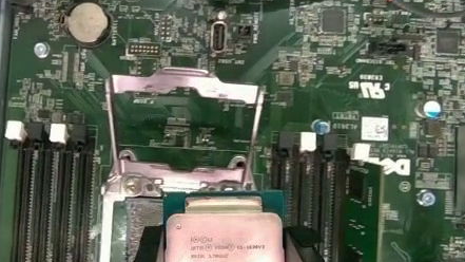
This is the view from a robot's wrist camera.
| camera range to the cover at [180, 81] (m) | 0.208 |
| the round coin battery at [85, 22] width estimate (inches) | 0.9 |
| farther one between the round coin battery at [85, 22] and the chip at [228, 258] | round coin battery |
